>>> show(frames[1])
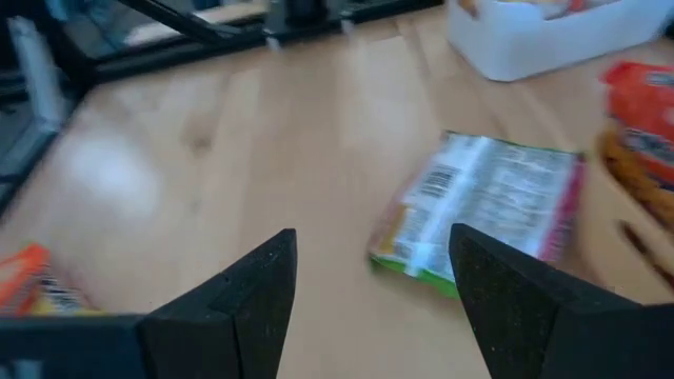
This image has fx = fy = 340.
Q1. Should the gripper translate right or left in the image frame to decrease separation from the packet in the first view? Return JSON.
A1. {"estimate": "right"}

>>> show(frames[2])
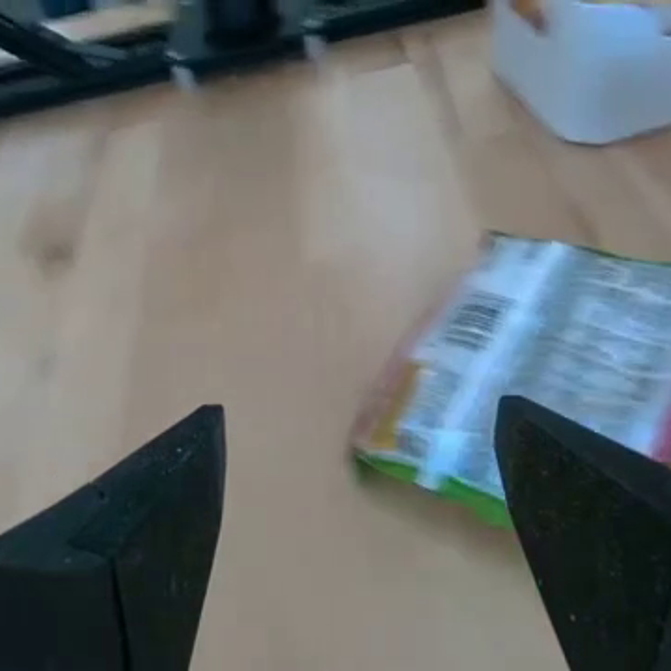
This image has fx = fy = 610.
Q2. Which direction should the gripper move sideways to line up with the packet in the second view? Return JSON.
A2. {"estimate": "right"}

